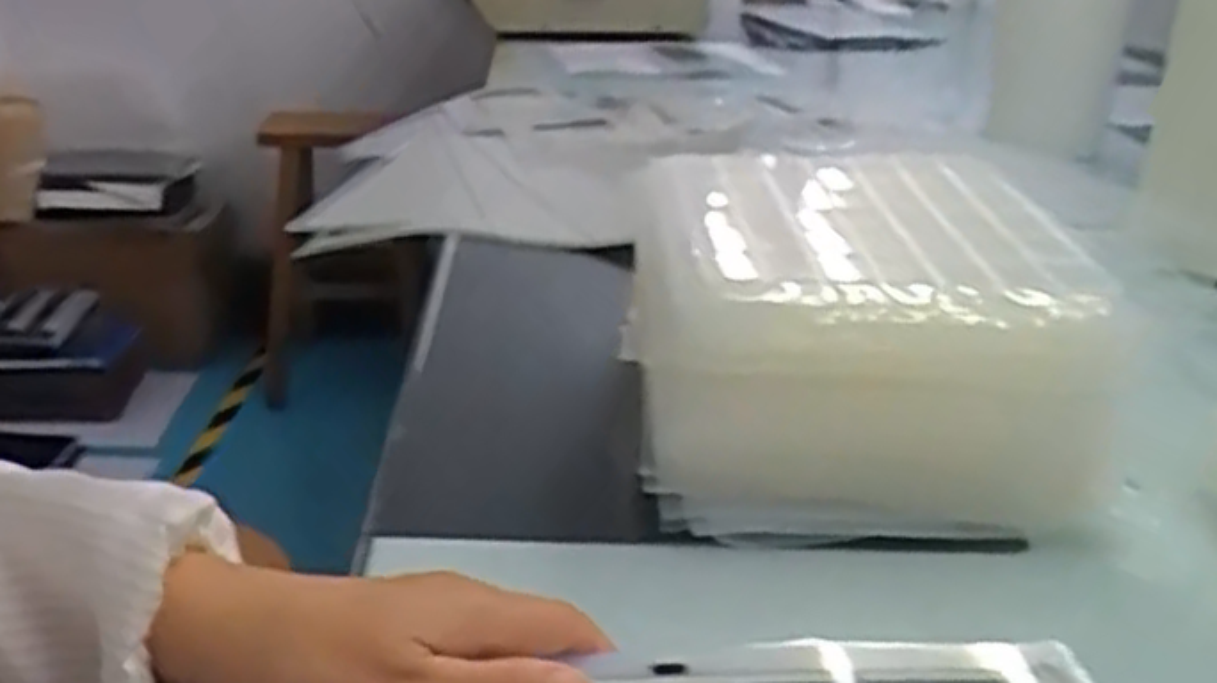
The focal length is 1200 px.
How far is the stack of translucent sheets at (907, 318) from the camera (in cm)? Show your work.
Endpoints: (621, 340), (1132, 340)
True span ≈ 31.6 cm
Span in the image = 1132 − 621 = 511 px
Depth = focal length × true span ÷ span in the image = 1200 × 31.6 ÷ 511 = 74.2 cm
